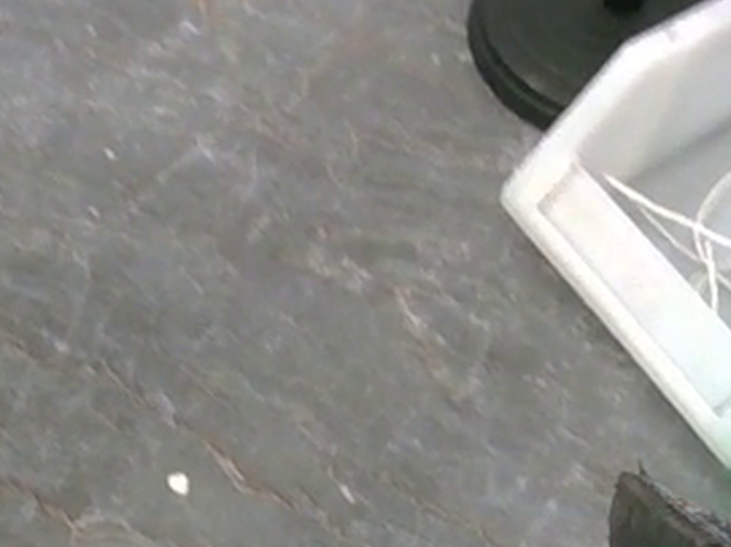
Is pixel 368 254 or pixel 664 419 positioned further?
pixel 368 254

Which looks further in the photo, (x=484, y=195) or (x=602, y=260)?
(x=484, y=195)

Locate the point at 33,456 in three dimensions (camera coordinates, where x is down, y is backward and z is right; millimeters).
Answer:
(61, -378, -111)

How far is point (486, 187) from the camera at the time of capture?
1.463 feet

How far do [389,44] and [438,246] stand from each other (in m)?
0.097

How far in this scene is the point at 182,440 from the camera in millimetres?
385

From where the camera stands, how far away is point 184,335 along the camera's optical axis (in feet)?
1.328

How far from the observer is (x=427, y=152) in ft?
1.486

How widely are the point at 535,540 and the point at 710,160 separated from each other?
167 mm

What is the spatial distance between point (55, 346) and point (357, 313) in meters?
0.107

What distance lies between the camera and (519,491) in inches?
15.13

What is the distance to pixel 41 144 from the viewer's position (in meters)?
0.443

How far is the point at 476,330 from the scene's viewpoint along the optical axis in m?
0.414

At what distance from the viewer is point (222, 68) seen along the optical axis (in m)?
0.467

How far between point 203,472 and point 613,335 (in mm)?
151

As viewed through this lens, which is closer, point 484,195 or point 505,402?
point 505,402

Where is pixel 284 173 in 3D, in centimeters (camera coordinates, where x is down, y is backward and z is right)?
(-3.7, -44.4, -3.1)

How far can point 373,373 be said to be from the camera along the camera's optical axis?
40.2 cm

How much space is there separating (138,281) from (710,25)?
0.687 feet

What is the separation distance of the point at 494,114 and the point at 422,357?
111 millimetres

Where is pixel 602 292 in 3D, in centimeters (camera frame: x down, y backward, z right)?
(0.7, -38.7, 7.7)
